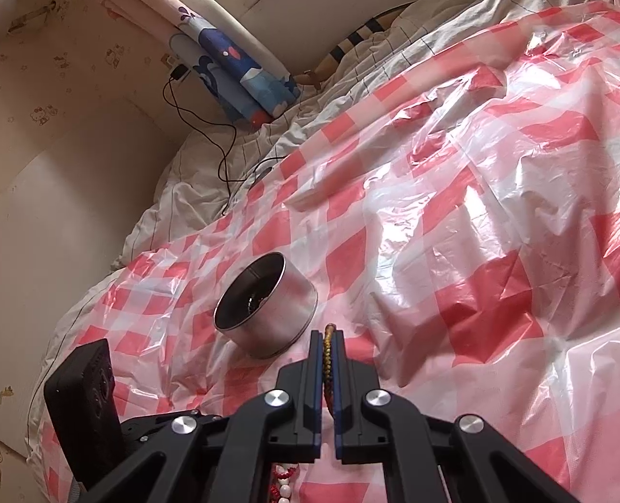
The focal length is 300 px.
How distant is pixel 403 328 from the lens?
0.170 metres

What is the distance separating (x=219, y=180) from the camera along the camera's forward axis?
2.725ft

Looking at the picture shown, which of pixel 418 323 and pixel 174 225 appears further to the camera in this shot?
pixel 174 225

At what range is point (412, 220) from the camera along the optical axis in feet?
0.764

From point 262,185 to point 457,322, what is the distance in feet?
1.699

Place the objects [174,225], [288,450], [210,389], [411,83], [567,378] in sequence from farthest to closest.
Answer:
[174,225], [411,83], [210,389], [567,378], [288,450]

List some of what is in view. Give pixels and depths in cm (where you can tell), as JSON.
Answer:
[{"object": "round metal tin", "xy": [268, 312], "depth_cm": 24.9}, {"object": "black cable", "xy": [225, 153]}]

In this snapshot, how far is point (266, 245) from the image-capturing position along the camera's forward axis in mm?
389

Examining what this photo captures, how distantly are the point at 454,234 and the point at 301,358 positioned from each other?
15.0 cm

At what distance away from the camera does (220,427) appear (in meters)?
0.073

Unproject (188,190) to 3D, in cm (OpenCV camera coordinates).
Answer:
(-34.8, -17.5, 78.5)

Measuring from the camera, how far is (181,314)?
470 mm

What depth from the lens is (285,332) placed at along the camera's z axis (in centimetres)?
25.9

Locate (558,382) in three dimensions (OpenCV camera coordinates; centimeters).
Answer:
(11.7, 6.1, 9.3)

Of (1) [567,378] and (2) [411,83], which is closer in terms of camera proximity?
(1) [567,378]

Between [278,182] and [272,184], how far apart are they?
0.016 metres

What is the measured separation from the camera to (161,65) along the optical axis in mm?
932

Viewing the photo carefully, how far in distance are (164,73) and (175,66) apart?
0.063 m
